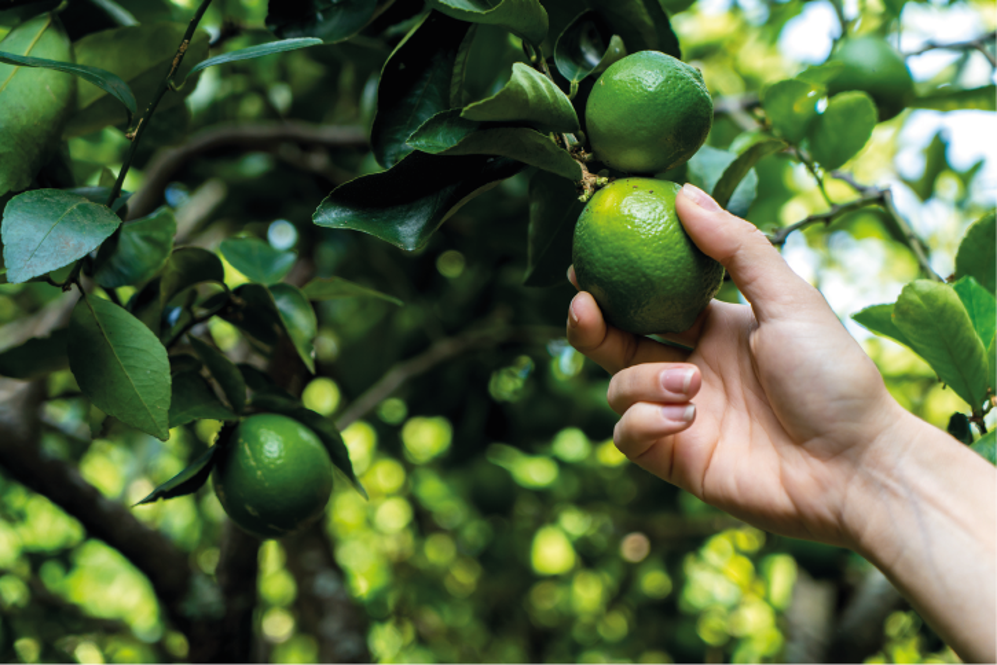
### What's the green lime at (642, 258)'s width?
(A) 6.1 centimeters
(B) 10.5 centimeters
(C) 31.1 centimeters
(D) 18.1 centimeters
(A)

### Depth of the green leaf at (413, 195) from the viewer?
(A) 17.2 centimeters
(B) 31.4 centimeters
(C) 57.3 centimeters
(B)

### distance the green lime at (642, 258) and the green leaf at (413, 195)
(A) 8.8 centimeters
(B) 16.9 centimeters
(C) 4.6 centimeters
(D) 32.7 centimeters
(A)

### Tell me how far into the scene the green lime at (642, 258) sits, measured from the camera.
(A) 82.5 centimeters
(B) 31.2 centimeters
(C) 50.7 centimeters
(B)

